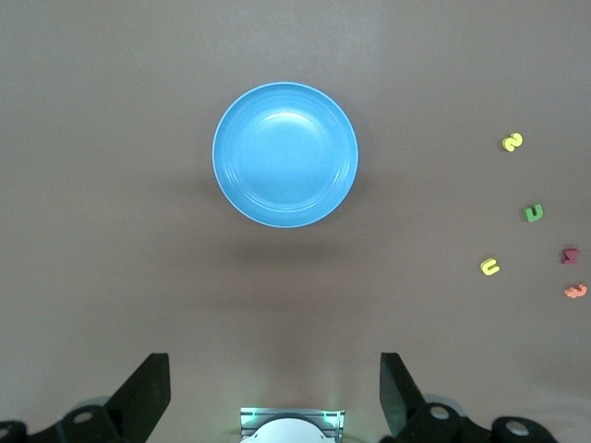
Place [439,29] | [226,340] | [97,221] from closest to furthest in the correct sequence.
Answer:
[439,29]
[97,221]
[226,340]

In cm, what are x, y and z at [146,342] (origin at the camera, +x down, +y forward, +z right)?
(20.1, 60.8, -26.0)

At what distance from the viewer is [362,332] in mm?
608

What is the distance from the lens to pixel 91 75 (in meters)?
0.47

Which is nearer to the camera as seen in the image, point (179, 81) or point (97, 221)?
point (179, 81)

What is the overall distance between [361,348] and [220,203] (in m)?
0.34

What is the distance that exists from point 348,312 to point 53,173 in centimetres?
49.5

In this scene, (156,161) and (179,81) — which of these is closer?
(179,81)

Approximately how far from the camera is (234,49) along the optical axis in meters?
0.46

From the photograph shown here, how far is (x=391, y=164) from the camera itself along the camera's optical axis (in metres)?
0.52

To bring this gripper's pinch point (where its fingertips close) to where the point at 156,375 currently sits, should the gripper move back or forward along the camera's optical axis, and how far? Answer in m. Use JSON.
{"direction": "back", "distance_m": 0.028}

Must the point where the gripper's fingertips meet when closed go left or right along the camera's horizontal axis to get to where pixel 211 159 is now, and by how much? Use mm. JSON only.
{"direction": "left", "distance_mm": 114}

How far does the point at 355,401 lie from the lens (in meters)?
0.66

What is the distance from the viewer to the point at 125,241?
0.55 meters

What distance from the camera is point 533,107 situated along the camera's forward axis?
1.613ft

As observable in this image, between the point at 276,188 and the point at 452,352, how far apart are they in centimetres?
42.3

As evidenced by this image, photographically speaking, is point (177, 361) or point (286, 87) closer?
point (286, 87)

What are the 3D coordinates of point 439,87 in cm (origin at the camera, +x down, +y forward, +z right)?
(-18.7, 48.1, 19.0)

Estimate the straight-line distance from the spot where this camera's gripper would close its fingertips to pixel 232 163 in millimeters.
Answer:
374

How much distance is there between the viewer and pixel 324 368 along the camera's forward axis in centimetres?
63.1

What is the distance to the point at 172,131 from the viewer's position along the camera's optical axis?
0.49 meters

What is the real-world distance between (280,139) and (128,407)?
1.380ft

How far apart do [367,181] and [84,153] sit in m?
0.41

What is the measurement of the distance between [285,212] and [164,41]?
0.900 ft

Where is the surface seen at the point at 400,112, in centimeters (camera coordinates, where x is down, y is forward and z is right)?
(-15.6, 49.1, 14.0)

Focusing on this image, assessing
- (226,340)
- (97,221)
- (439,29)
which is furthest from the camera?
(226,340)

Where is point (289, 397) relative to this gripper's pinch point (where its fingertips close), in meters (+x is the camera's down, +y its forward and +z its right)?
(0.252, 0.488, -0.006)
